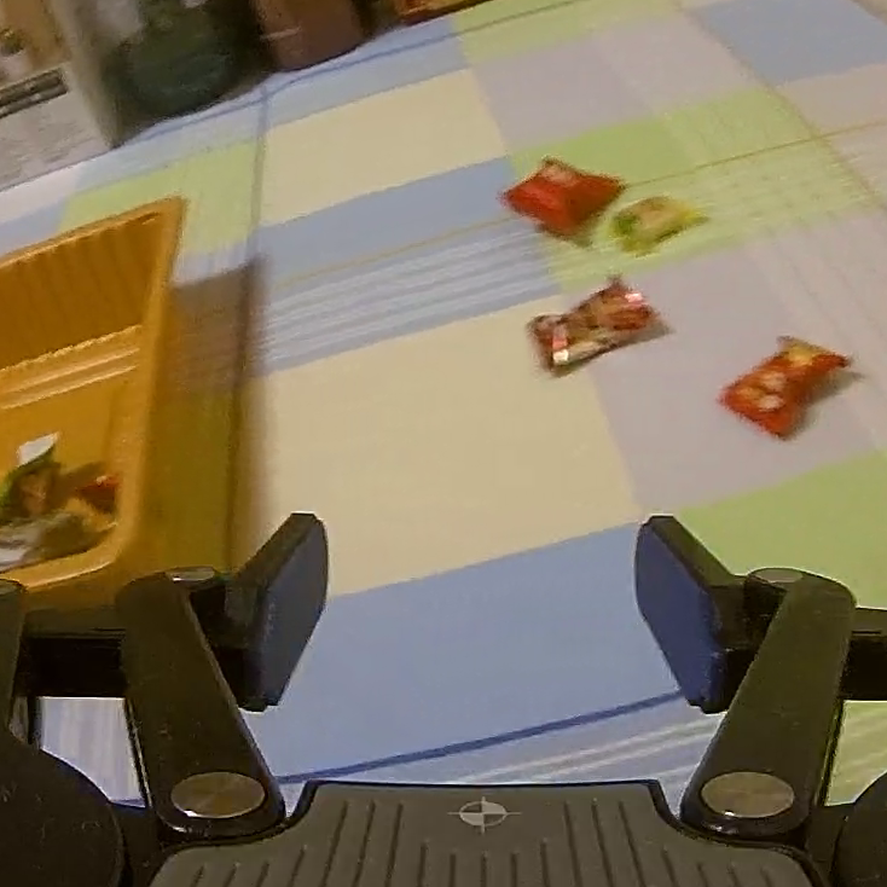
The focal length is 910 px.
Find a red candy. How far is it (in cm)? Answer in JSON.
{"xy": [560, 193], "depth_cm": 47.1}
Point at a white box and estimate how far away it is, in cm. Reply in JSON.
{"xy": [3, 40], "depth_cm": 66.4}
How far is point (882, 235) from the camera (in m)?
0.419
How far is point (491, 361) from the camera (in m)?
0.425
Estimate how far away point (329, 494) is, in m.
0.388
